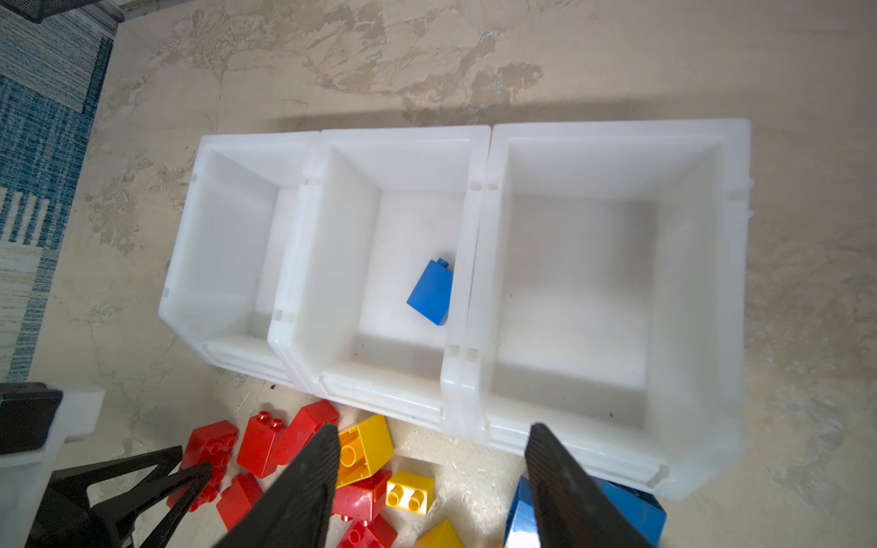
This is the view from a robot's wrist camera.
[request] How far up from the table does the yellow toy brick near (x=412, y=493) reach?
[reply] 2.4 centimeters.
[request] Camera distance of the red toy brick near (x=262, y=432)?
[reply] 27.2 centimeters.
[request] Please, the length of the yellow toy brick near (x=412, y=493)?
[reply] 3.5 centimeters.
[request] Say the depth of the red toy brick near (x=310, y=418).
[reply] 24.4 centimeters.
